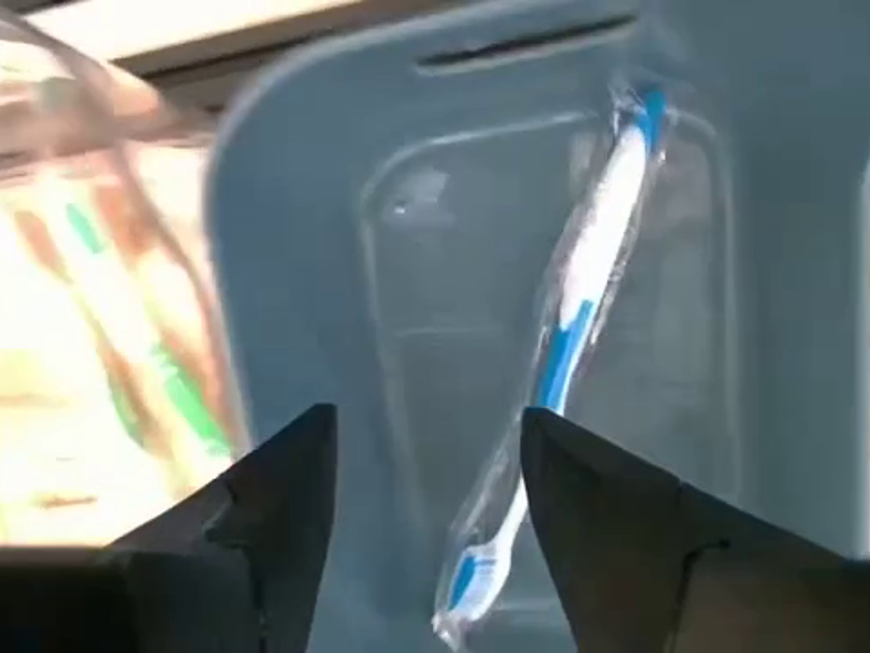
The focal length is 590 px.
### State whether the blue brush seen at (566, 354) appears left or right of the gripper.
right

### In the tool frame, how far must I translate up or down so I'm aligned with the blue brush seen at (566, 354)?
2.1 centimeters down

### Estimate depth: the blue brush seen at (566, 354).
approx. 19.5 centimeters

